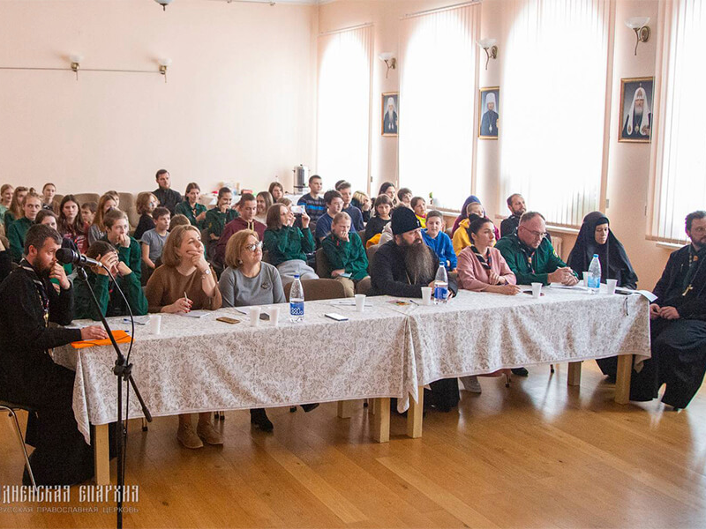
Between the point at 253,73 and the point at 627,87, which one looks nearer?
the point at 627,87

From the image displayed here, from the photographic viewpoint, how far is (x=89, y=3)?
12157 mm

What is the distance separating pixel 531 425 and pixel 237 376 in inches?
76.0

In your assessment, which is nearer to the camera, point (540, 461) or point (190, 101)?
point (540, 461)

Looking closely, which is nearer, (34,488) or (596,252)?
(34,488)

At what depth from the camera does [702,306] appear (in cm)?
569

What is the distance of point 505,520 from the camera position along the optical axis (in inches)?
149

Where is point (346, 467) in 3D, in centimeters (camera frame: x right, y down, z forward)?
(-4, 109, 439)

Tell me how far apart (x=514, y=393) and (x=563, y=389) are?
1.30ft

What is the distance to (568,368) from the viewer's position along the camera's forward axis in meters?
5.99

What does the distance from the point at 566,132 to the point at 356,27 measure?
15.8 ft

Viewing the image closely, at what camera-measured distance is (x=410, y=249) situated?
542 centimetres

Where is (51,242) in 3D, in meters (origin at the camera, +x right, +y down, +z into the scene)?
(-1.49, -0.11, 4.03)

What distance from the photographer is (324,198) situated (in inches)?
345

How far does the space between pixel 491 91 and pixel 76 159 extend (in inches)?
247

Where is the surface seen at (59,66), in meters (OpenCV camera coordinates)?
(-4.33, -2.93, 12.05)

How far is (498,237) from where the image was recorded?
9.25 meters

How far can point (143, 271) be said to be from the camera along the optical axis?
668cm

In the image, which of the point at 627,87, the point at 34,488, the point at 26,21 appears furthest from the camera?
the point at 26,21

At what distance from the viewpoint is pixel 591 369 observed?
21.0 feet

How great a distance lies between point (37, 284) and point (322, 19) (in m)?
10.7

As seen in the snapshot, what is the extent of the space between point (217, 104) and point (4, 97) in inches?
126

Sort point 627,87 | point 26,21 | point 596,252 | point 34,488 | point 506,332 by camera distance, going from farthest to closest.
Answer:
point 26,21, point 627,87, point 596,252, point 506,332, point 34,488
